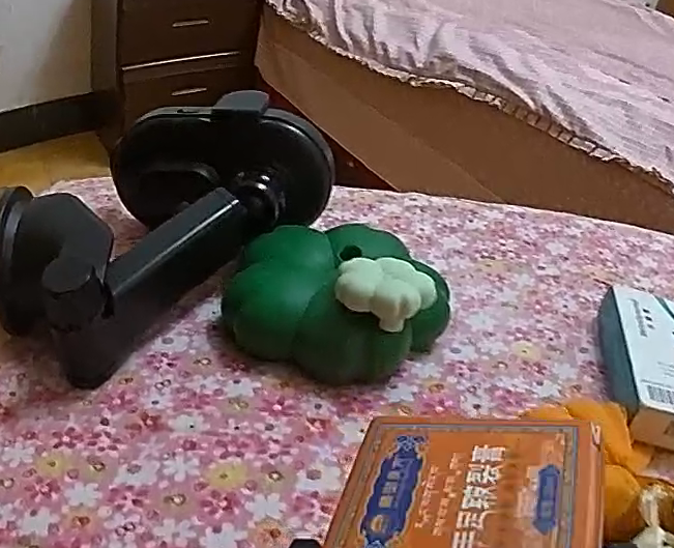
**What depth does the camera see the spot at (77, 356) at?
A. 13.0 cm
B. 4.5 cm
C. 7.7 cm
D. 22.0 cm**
D. 22.0 cm

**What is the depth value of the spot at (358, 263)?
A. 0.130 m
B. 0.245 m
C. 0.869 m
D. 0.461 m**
B. 0.245 m

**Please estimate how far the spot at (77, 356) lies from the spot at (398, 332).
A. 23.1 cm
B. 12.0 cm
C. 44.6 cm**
B. 12.0 cm

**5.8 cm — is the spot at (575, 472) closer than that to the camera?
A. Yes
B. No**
B. No

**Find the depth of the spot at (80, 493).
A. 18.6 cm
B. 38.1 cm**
A. 18.6 cm

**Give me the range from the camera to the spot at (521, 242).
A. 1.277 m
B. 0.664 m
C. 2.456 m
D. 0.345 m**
D. 0.345 m

